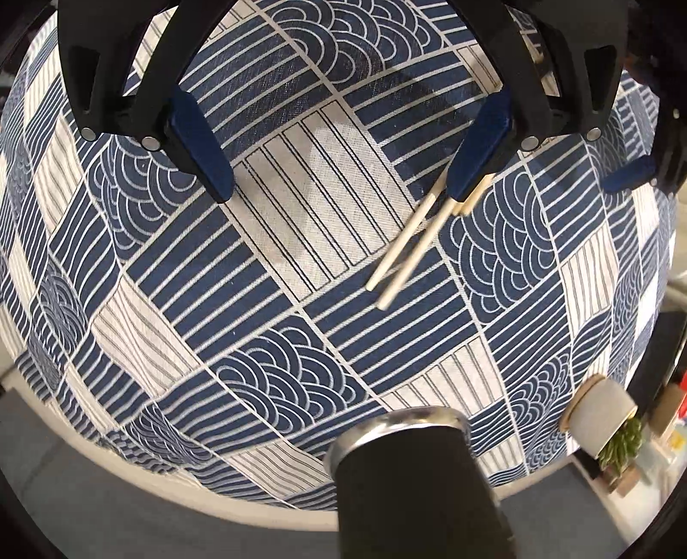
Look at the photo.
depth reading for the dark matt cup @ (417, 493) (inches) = 3.9
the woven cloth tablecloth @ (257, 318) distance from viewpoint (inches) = 5.1
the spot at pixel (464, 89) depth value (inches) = 4.0
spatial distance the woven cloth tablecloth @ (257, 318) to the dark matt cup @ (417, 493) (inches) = 5.0
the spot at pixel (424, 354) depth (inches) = 5.5
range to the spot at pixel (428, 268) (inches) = 5.0
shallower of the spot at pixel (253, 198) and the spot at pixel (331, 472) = spot at pixel (253, 198)
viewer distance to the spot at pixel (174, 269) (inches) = 4.7
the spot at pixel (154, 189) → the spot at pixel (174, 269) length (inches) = 1.7
